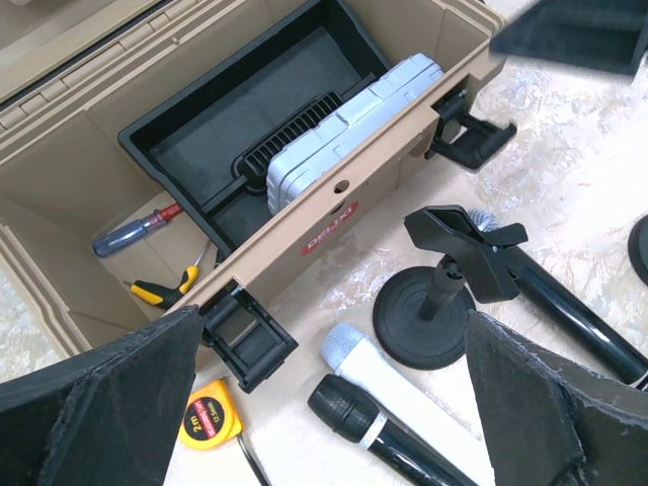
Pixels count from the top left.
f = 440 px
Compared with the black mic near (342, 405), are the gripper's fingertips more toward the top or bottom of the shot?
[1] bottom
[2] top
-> 2
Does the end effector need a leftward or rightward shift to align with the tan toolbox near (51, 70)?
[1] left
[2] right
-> 1
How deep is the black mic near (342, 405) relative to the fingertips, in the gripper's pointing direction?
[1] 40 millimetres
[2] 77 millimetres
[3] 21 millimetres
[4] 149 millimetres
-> 2
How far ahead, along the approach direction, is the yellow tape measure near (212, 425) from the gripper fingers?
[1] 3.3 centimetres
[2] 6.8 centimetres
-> 2
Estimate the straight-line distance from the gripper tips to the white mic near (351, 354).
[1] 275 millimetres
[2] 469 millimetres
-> 1
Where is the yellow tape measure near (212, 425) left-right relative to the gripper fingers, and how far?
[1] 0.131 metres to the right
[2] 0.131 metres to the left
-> 2
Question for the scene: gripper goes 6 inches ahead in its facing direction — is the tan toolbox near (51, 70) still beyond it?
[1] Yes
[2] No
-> 1
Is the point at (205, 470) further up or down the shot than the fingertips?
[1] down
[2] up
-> 1
